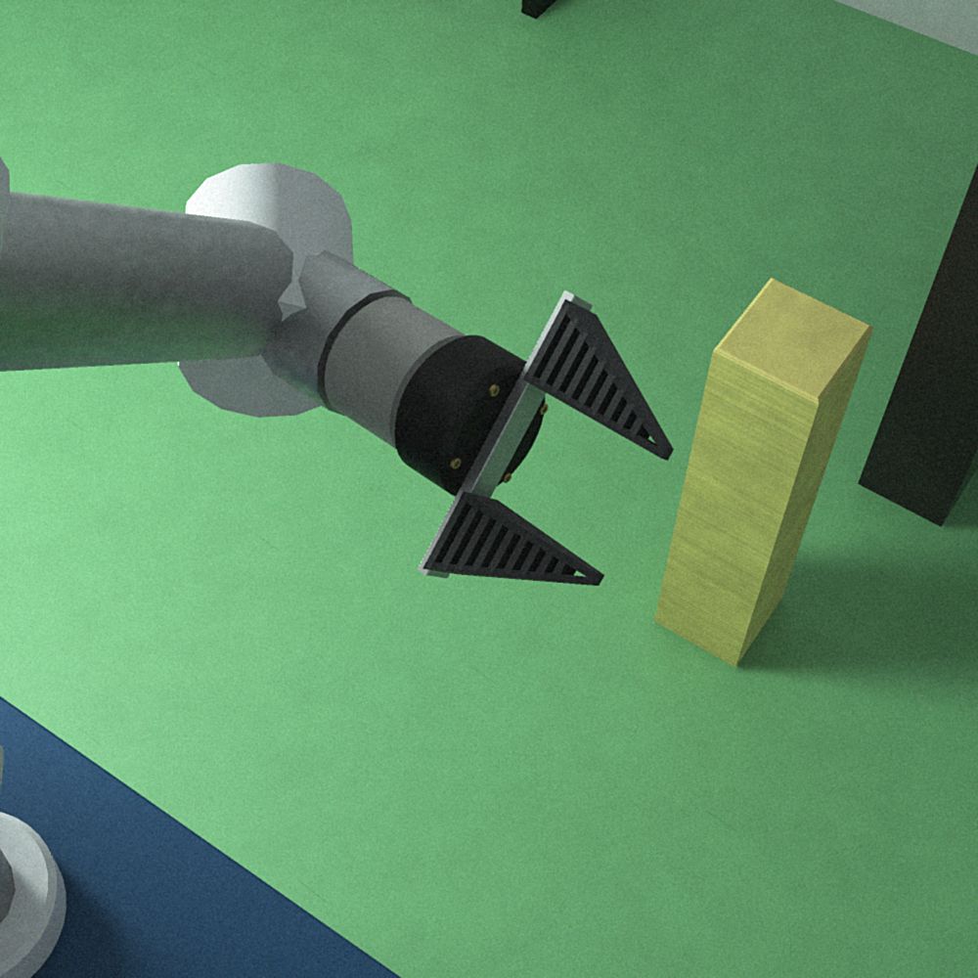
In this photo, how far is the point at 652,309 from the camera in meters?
2.201

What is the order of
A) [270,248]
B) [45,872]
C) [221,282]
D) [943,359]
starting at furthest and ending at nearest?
1. [943,359]
2. [45,872]
3. [270,248]
4. [221,282]

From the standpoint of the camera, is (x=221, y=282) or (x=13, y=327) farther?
(x=221, y=282)

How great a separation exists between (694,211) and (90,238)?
1869mm

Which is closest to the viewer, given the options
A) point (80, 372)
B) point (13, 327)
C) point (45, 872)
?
point (13, 327)

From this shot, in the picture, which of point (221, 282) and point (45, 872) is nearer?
point (221, 282)

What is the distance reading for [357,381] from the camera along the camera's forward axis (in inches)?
25.88

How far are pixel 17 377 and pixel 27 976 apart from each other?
53.67 inches

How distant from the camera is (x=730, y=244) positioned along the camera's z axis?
7.482ft

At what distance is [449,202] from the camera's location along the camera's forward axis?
2318mm

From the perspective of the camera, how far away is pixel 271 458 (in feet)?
6.657

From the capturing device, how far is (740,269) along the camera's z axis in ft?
7.388

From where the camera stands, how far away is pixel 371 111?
95.86 inches

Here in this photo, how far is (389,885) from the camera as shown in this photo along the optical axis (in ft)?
5.546

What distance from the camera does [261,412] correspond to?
73.0 cm

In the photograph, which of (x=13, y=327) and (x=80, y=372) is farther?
(x=80, y=372)

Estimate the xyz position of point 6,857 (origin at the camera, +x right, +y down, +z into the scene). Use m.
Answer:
(-0.275, 0.210, 0.874)

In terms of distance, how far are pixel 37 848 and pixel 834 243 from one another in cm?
170.8

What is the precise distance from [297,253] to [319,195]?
0.045 meters

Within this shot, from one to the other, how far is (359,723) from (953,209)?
1230mm

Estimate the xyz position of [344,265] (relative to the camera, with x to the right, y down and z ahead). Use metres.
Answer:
(-0.065, -0.101, 0.693)

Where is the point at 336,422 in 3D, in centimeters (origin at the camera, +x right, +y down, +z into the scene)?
(-20.5, -8.9, 206.6)

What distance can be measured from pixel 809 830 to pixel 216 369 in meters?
1.230
